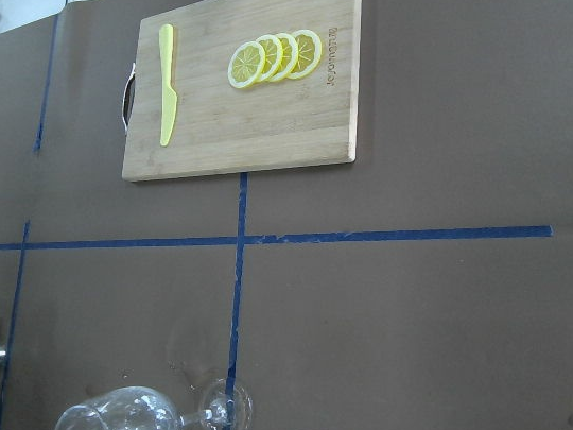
<question>For my depth test, please say which of the surface at <497, 109> and the surface at <139, 24> is the farther object.</question>
<answer>I think the surface at <139, 24>.</answer>
<question>For my depth test, please say which of the surface at <119, 207> and the surface at <388, 424> is the farther object.</question>
<answer>I think the surface at <119, 207>.</answer>
<question>For my depth test, please say which of the surface at <504, 348> and the surface at <42, 196> is the farther object.</question>
<answer>I think the surface at <42, 196>.</answer>
<question>What depth does the camera see the surface at <352, 338> at?</question>
<answer>It's roughly 0.494 meters from the lens.</answer>
<question>So how far is the surface at <42, 196> from the surface at <497, 109>?</question>
<answer>Just about 0.656 meters.</answer>
<question>how far is it the surface at <504, 348> to the surface at <119, 207></question>
<answer>I'd say 0.512 meters.</answer>
